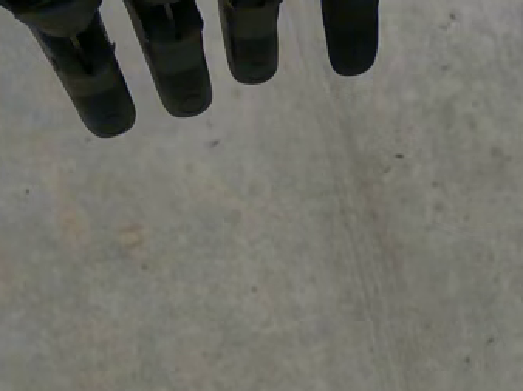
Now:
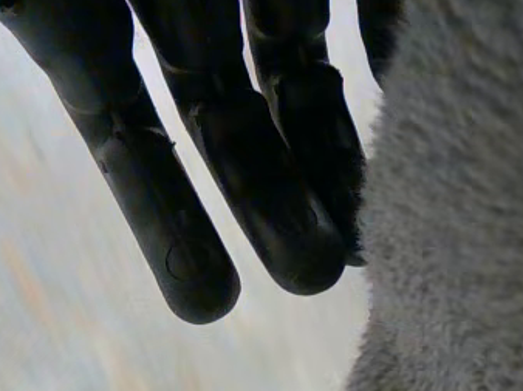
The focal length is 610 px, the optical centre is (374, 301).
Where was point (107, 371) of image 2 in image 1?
[51, 199]
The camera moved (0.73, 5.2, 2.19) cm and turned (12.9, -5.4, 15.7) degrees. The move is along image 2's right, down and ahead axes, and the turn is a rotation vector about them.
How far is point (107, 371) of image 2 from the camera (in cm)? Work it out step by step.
In image 1: (51, 199)
Lens distortion: small
With the camera's turn undone = (51, 199) rotated by (-12.9, 5.4, -15.7) degrees = (124, 417)
Disparity in y = 417 - 371 = 46 px
Pixels from centre = 417 - 301 = 116 px
Depth = (focal length * move down - pixels from centre * move ahead) / disparity = (610 * 5.2 - 116 * 2.19) / 46 = (3172 - 254.04) / 46 = 2917.96 / 46 = 63.4 cm
